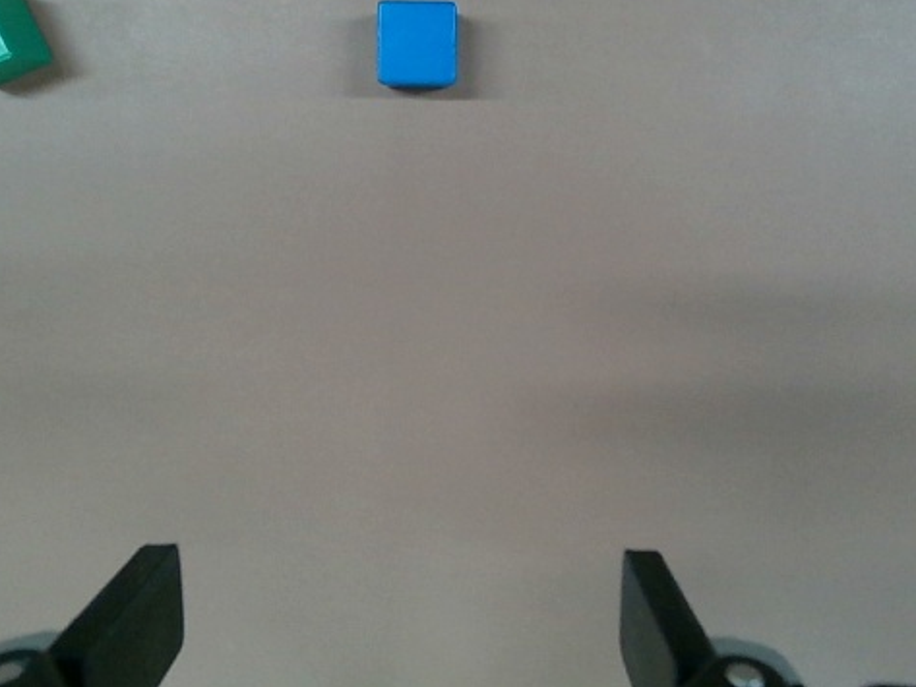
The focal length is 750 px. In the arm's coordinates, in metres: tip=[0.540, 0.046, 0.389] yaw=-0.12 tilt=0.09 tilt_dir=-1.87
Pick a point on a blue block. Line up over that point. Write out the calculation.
Blue block: pixel (419, 31)
Spot straight below the gripper: (448, 268)
Offset right in the picture ≈ -0.014 m
Offset up in the picture ≈ 0.157 m
Picture right, in the arm's axes = (cos(yaw), sin(yaw)) = (cos(-0.12), sin(-0.12)) = (0.993, -0.120)
Picture up, in the arm's axes = (-sin(yaw), cos(yaw)) = (0.120, 0.993)
Move = offset right · picture right + offset up · picture up = -0.014 · (0.993, -0.120) + 0.157 · (0.120, 0.993) = (0.005, 0.158) m
New position = tip + move = (0.540, 0.046) + (0.005, 0.158) = (0.545, 0.204) m
Length of the move = √(0.005² + 0.158²) = 0.158 m
Lined up before moving (within 0.02 m)? 0.158 ≥ 0.02, so no
